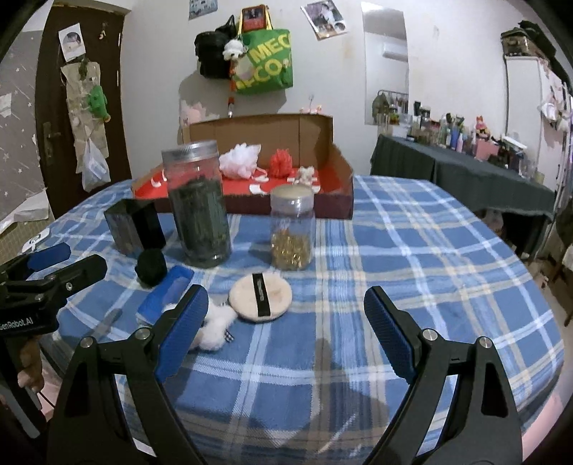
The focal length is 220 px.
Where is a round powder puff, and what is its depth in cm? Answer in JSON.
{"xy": [243, 296], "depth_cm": 17.8}
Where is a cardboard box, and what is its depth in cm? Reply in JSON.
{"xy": [307, 134], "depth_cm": 49.2}
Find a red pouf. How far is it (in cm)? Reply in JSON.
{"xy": [281, 162], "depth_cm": 45.6}
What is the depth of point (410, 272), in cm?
20.4
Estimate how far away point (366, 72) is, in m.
1.027
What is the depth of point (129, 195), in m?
0.443
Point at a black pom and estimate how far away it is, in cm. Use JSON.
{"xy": [150, 268], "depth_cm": 18.8}
